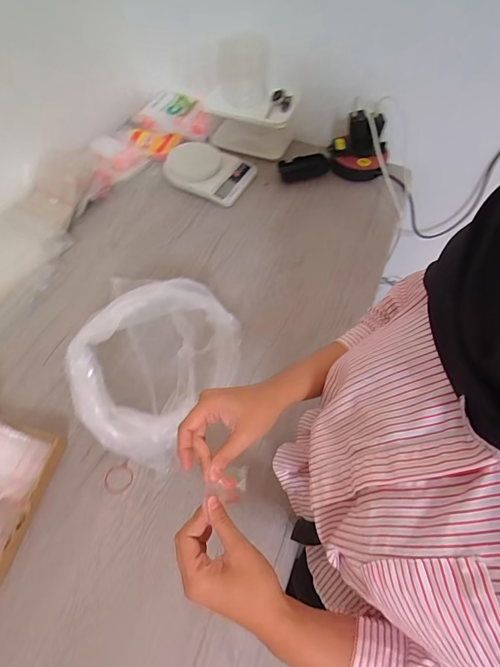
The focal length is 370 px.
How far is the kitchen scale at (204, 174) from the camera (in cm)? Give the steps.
Edge pixels: (168, 154), (245, 189)
Real span: about 17.7 cm
Span in pixels = sqrt((245 - 168)^2 + (189 - 154)^2) = 85 px
Depth = focal length * real span / span in pixels = 370 * 17.7 / 85 = 77.0 cm
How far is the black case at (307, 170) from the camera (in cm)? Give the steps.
Edge pixels: (279, 173), (330, 163)
Real span: about 11.4 cm
Span in pixels = sqrt((330 - 279)^2 + (173 - 163)^2) = 52 px
Depth = focal length * real span / span in pixels = 370 * 11.4 / 52 = 81.1 cm
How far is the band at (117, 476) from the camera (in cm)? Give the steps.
Edge pixels: (118, 463), (118, 495)
Real span: about 4.1 cm
Span in pixels = 495 - 463 = 32 px
Depth = focal length * real span / span in pixels = 370 * 4.1 / 32 = 47.4 cm
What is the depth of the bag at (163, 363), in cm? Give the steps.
Edge pixels: (206, 288), (94, 437)
Real span: about 24.7 cm
Span in pixels = sqrt((206 - 94)^2 + (437 - 288)^2) = 186 px
Depth = focal length * real span / span in pixels = 370 * 24.7 / 186 = 49.1 cm
